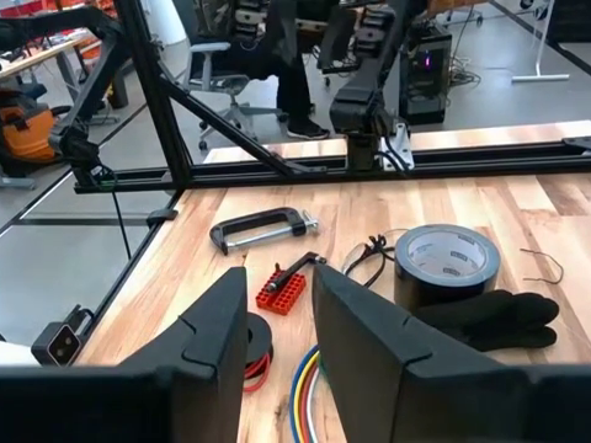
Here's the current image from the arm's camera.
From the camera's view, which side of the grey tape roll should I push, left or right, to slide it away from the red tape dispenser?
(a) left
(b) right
a
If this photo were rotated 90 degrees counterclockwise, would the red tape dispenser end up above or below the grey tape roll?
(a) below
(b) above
a
